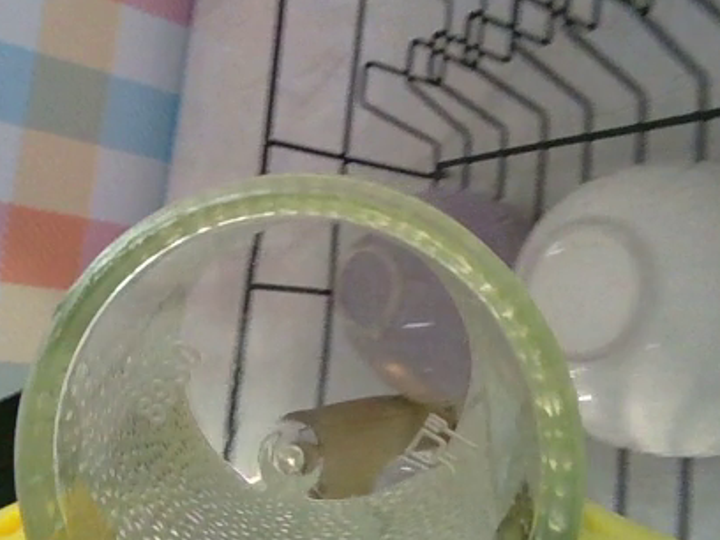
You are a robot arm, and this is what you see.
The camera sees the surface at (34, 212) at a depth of 29.4 inches.
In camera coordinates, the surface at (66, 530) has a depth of 2.7 inches.
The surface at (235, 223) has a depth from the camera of 3.0 inches.
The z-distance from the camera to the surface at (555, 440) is 2.9 inches.
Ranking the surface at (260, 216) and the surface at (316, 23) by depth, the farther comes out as the surface at (316, 23).
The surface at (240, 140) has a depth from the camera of 26.2 inches.
